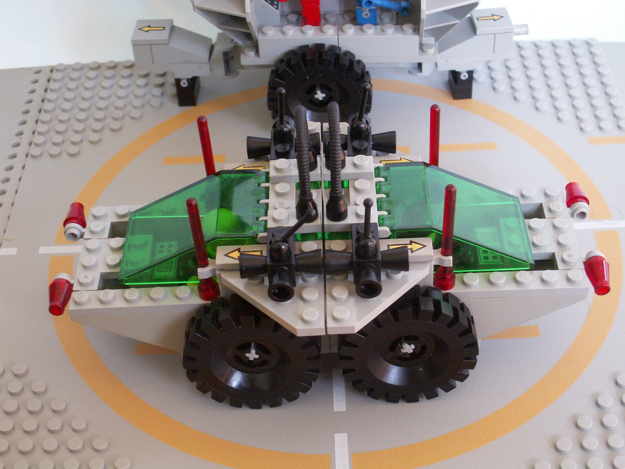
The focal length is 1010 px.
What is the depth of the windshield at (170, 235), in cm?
32.4
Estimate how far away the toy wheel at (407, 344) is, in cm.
31.4
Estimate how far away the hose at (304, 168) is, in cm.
30.7
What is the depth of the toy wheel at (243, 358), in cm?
31.7
